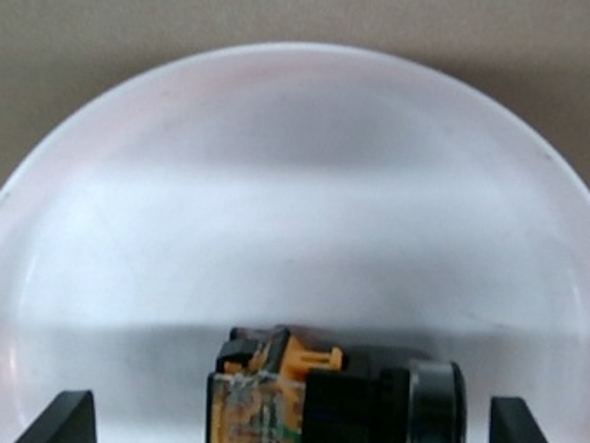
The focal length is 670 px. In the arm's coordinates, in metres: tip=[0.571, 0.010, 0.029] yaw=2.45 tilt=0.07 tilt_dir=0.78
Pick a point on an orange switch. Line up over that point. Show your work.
Orange switch: pixel (288, 436)
Spot straight below the gripper: (300, 396)
Error right in the picture ≈ -0.003 m
Error up in the picture ≈ -0.010 m
Picture right, in the arm's axes = (cos(yaw), sin(yaw)) = (cos(2.45), sin(2.45)) = (-0.770, 0.638)
Picture up, in the arm's axes = (-sin(yaw), cos(yaw)) = (-0.638, -0.770)
Move = error right × picture right + error up × picture up = -0.003 × (-0.770, 0.638) + (-0.010) × (-0.638, -0.770) = (0.009, 0.006) m
Target = tip + move = (0.571, 0.010) + (0.009, 0.006) = (0.580, 0.016) m
Distance to move = √(0.009² + 0.006²) = 0.011 m
Lined up before moving (within 0.02 m)? 0.011 < 0.02, so yes
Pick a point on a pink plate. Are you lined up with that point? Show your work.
Pink plate: pixel (129, 198)
Spot straight below the gripper: (300, 396)
Error right in the picture ≈ -0.047 m
Error up in the picture ≈ 0.048 m
Picture right, in the arm's axes = (cos(yaw), sin(yaw)) = (cos(2.45), sin(2.45)) = (-0.770, 0.638)
Picture up, in the arm's axes = (-sin(yaw), cos(yaw)) = (-0.638, -0.770)
Move = error right × picture right + error up × picture up = -0.047 × (-0.770, 0.638) + 0.048 × (-0.638, -0.770) = (0.006, -0.067) m
Target = tip + move = (0.571, 0.010) + (0.006, -0.067) = (0.577, -0.057) m
Distance to move = √(0.006² + (-0.067)²) = 0.067 m
Lined up (within 0.02 m)? 0.067 ≥ 0.02, so no
